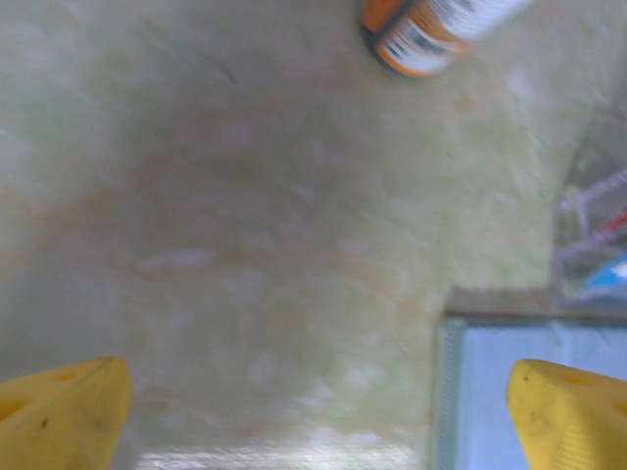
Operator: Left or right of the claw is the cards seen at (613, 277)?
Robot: Right
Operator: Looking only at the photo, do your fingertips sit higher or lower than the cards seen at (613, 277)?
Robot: Lower
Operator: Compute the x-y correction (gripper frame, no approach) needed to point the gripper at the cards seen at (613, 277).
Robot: Right 163 millimetres, down 51 millimetres
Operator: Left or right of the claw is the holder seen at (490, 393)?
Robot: Right
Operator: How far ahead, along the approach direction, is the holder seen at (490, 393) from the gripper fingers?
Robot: Approx. 68 millimetres
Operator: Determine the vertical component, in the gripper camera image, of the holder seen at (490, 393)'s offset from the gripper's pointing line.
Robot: Down 98 millimetres
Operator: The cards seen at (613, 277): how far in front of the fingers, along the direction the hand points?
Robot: Approx. 107 millimetres
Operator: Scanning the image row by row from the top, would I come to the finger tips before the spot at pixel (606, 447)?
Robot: Yes
